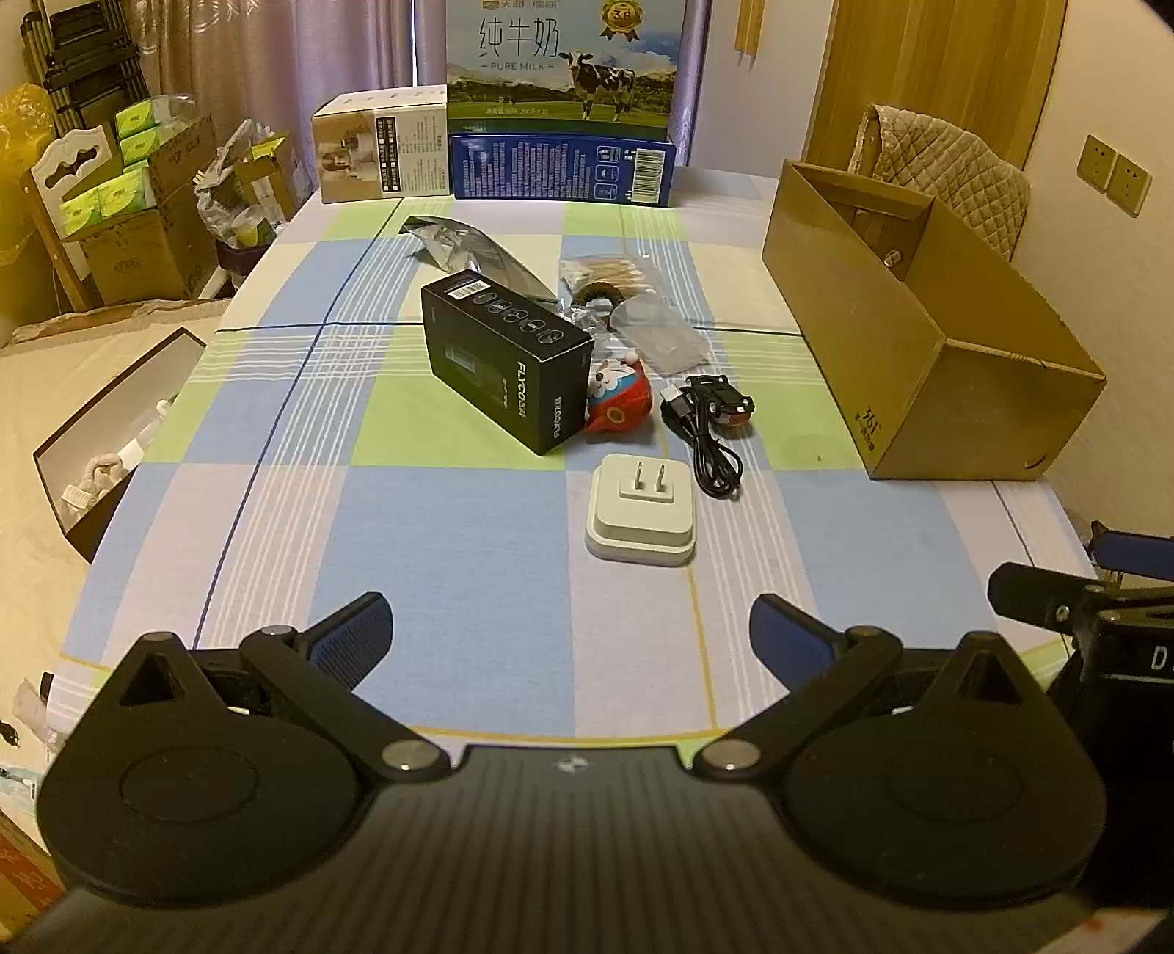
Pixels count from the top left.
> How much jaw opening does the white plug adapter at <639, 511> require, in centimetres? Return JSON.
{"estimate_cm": 6.2}
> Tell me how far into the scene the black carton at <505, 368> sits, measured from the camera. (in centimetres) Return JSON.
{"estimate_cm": 34.2}
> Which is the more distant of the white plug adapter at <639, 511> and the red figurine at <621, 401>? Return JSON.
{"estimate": "red figurine"}
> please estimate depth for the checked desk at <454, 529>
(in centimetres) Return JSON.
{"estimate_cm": 33.0}
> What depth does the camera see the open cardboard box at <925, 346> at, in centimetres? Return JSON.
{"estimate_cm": 29.5}
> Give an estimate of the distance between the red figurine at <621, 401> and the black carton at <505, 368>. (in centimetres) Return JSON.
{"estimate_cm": 7.8}
